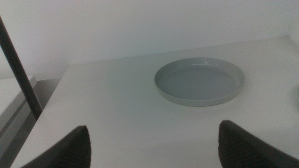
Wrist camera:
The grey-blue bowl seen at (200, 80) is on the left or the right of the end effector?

Hmm, right.

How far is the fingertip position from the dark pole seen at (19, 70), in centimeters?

Around 36.9 cm to the dark pole seen at (19, 70).

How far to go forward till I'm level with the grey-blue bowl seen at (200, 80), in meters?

Close to 0.348 m.

